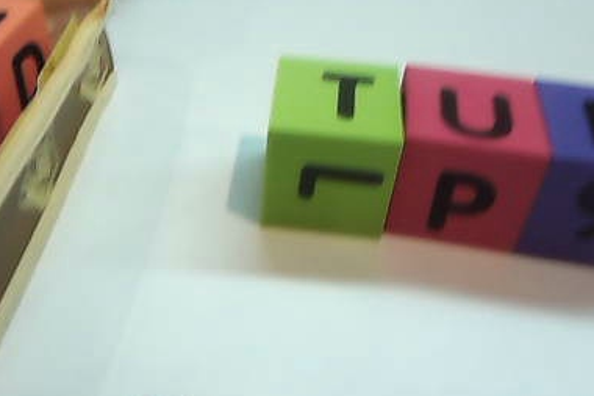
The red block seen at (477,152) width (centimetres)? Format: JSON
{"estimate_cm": 4.9}

